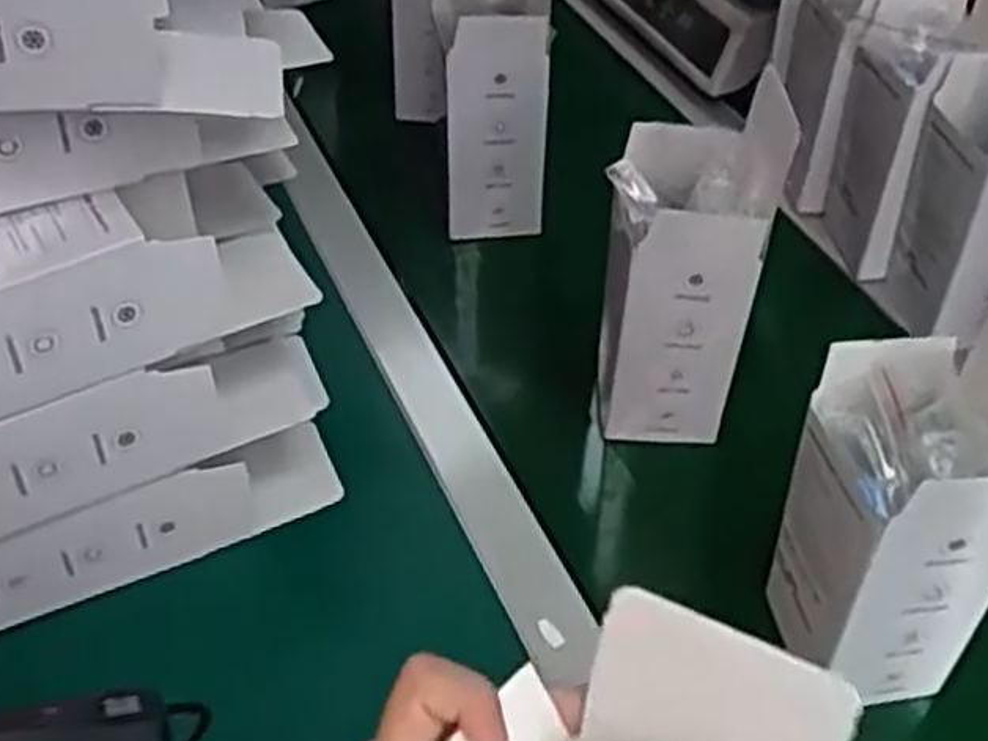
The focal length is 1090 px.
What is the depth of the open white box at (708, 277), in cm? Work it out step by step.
Endpoints: (771, 67), (666, 444)
Actual size ~ 23.2 cm
Apparent size = sqrt((771 - 666)**2 + (444 - 67)**2) = 391 px
Distance = focal length * actual size / apparent size = 1090 * 23.2 / 391 = 64.7 cm
